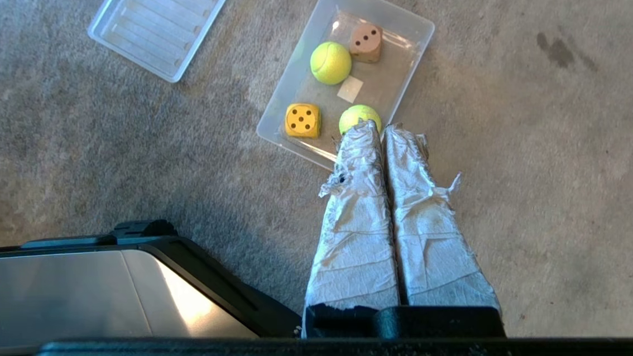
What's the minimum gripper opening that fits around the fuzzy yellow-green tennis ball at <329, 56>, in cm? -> 6.3 cm
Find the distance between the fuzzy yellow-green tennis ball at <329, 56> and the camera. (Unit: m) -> 0.543 m
